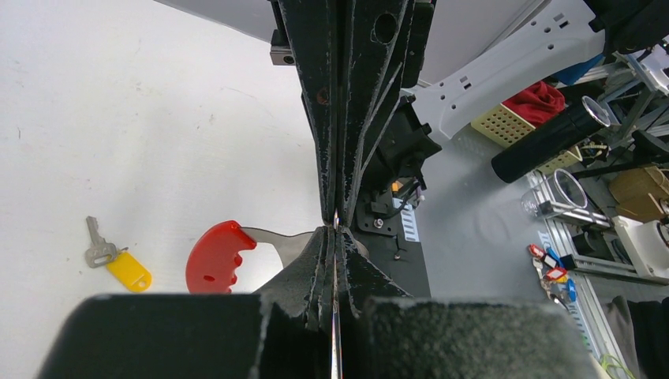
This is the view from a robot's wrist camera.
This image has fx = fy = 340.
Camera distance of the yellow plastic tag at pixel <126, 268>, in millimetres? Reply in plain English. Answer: From the lens, the yellow plastic tag at pixel <126, 268> is about 330 mm away.
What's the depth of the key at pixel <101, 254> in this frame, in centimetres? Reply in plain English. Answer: Along the camera's viewing axis, the key at pixel <101, 254> is 32.6 cm out.
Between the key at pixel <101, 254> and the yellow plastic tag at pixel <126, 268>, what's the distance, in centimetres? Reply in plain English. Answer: Measured in 3D, the distance from the key at pixel <101, 254> to the yellow plastic tag at pixel <126, 268> is 2.7 cm.
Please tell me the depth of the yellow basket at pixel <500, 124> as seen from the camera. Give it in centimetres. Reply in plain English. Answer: The camera sees the yellow basket at pixel <500, 124> at a depth of 76.4 cm.
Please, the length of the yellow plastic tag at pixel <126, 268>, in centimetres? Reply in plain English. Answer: Physically, the yellow plastic tag at pixel <126, 268> is about 4.0 cm in length.
